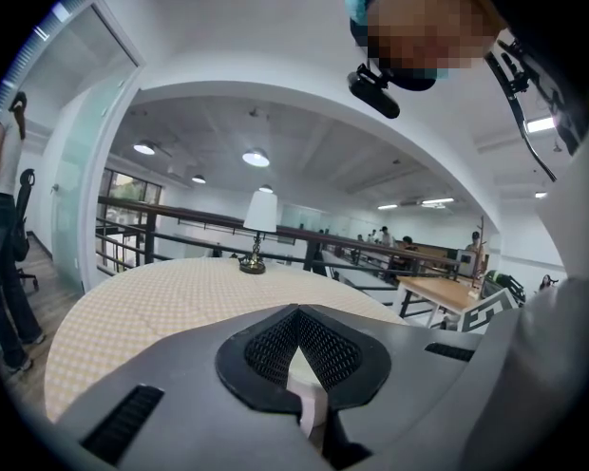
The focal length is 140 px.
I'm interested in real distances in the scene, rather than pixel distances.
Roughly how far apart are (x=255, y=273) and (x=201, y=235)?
613.7 cm

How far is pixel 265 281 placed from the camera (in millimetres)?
570

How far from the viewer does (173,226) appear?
4.927 m

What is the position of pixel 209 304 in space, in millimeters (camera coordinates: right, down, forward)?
(-227, 185, 329)

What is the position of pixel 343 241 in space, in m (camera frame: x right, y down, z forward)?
(0.376, 0.048, 1.064)

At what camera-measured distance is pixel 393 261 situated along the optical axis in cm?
312.5

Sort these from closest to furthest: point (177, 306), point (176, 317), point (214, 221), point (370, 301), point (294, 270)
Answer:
point (176, 317) → point (177, 306) → point (370, 301) → point (294, 270) → point (214, 221)

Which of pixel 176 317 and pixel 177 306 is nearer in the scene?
pixel 176 317

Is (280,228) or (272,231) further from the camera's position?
(280,228)

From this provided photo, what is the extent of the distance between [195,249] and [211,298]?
247.43 inches

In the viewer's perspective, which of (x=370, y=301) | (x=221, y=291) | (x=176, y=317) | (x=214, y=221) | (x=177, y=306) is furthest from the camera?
(x=214, y=221)

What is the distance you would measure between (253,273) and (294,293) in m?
0.221

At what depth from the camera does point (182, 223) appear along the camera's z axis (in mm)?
5237

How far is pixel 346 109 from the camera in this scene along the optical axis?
0.953 metres

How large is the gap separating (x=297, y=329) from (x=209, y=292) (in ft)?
1.306

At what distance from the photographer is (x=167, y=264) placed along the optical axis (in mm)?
470

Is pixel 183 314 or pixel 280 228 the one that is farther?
pixel 280 228

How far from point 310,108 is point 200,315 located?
5.186 feet

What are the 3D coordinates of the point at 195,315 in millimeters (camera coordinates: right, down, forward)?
(-231, 188, 269)

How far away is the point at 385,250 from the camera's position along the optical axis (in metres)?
1.138

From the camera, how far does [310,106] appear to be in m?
1.011

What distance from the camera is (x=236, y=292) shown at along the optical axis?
434 millimetres

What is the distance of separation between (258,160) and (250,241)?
4.068 meters
